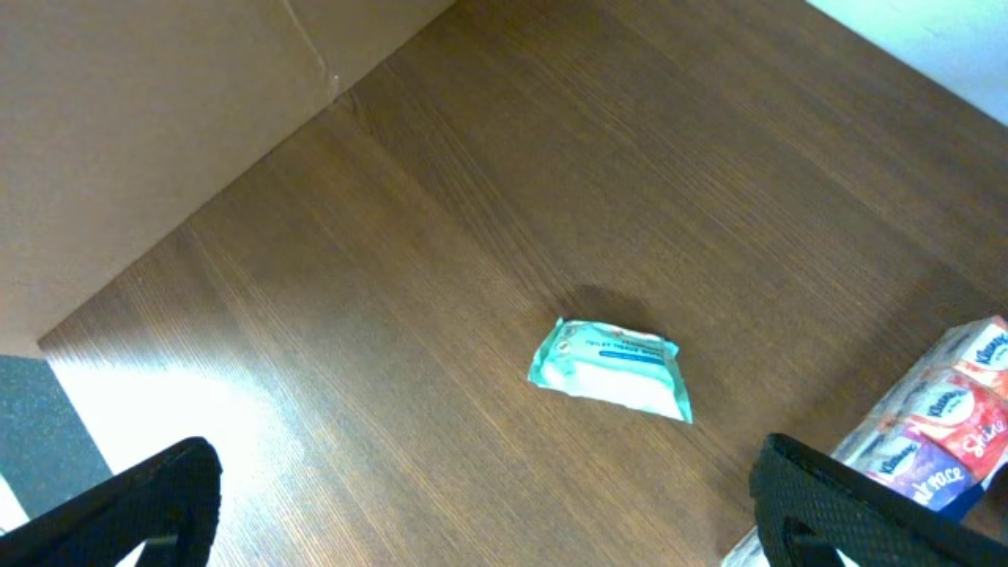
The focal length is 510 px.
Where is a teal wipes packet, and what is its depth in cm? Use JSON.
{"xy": [607, 363], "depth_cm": 39.0}
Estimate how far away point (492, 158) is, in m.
0.506
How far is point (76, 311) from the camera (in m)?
0.502
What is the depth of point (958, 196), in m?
0.449
